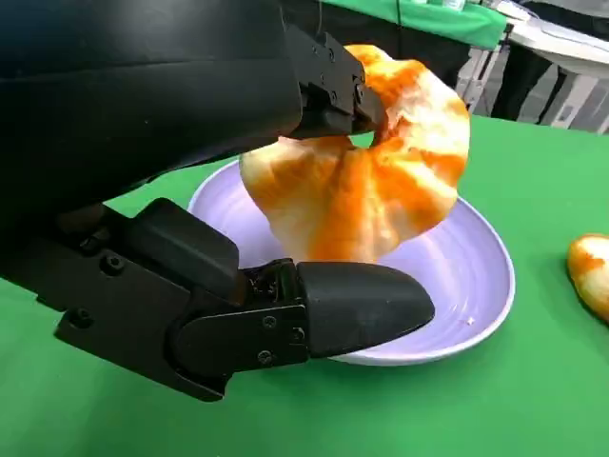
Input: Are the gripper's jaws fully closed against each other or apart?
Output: They are apart.
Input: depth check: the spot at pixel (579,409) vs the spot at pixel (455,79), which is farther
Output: The spot at pixel (455,79).
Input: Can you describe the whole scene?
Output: A black robot gripper is in front of a round, pale purple dish on a green surface, with an orange and cream bread-like item at its upper jaw. Another similarly coloured item lies at the right edge. In the background there is another table with a green covering and some dark shapes.
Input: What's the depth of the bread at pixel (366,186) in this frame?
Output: Around 6.0 in.
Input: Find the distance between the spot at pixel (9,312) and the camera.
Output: Around 6.9 in.
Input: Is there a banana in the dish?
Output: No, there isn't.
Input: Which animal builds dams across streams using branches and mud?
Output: Beavers build dams across streams using branches and mud.
